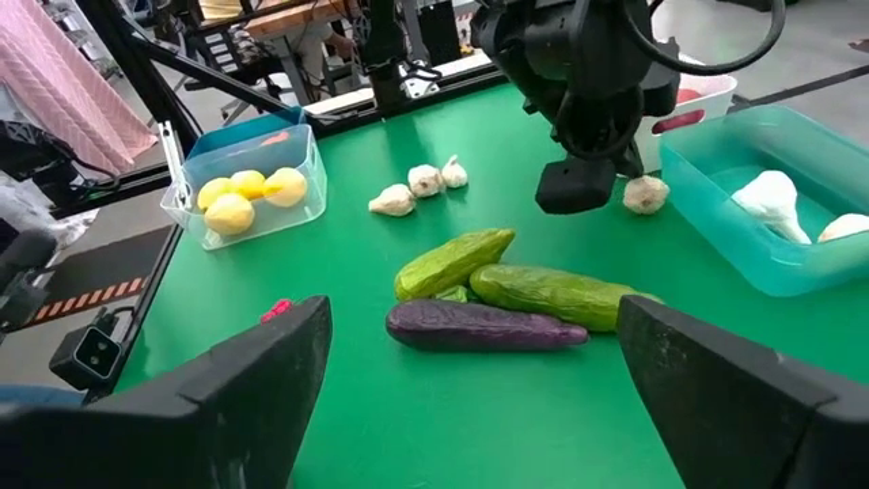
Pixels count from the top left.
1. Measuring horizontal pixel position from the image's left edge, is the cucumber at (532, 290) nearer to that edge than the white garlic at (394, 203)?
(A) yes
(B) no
B
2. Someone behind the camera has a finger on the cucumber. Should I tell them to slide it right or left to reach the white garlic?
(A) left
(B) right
A
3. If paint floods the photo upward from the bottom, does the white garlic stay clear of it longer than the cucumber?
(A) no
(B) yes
B
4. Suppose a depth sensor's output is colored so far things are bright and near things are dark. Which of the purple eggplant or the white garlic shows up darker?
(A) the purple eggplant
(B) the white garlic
A
